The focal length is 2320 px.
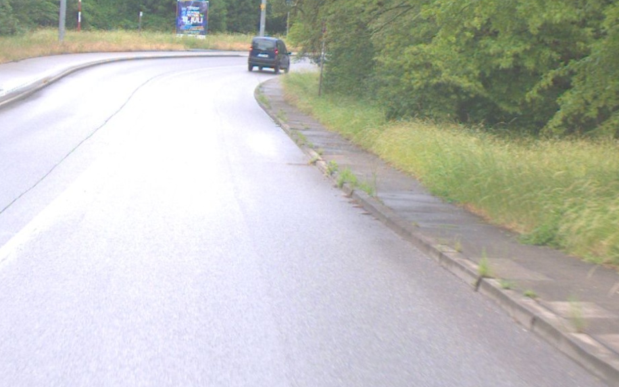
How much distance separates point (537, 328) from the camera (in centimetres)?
1529

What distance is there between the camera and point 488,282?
18.7 m

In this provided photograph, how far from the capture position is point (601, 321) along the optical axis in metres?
14.0

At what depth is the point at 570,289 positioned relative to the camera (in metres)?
17.3

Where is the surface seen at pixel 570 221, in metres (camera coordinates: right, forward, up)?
(2.61, 23.35, -0.28)

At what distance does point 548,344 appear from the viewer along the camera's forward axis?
14.6m

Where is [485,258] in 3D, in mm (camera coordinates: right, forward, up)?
(1543, 20389, -561)

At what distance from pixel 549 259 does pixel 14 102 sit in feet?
131

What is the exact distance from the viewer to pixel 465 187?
33.1 m

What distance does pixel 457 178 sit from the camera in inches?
1347

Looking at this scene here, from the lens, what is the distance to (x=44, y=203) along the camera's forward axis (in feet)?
91.5

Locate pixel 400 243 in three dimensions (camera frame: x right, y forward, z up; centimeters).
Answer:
(93, 2382, -51)

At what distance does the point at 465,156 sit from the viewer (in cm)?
3355
